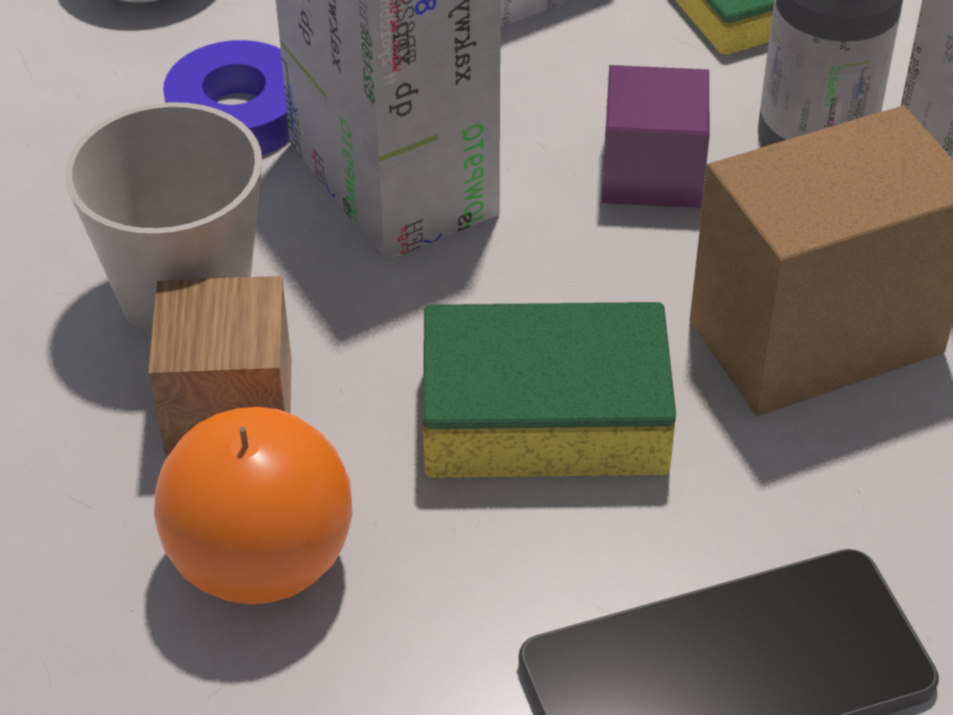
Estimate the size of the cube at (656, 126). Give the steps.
Actual size ≈ 6.6 cm
Opposite edges: (653, 205), (660, 66)
Apparent size = √((660 - 653)² + (205 - 66)²) = 139 px
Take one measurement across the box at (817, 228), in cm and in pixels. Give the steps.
Actual size ≈ 11.3 cm
Opposite edges: (791, 139), (863, 380)
Apparent size = √((863 - 791)² + (380 - 139)²) = 252 px
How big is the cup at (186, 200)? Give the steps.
Actual size ≈ 7.9 cm
Opposite edges: (92, 244), (261, 166)
Apparent size = √((261 - 92)² + (244 - 166)²) = 186 px
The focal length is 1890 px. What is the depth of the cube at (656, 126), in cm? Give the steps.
Depth = focal length · actual size / apparent size = 1890 · 6.6 / 139 = 89.7 cm
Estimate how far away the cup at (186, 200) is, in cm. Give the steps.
Depth = focal length · actual size / apparent size = 1890 · 7.9 / 186 = 80.3 cm
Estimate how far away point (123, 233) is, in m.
0.79
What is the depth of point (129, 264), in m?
0.81
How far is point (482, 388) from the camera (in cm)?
78.1
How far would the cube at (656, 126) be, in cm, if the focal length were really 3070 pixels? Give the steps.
Depth = focal length · actual size / apparent size = 3070 · 6.6 / 139 = 145.8 cm
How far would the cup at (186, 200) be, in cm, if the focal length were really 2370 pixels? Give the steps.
Depth = focal length · actual size / apparent size = 2370 · 7.9 / 186 = 100.7 cm
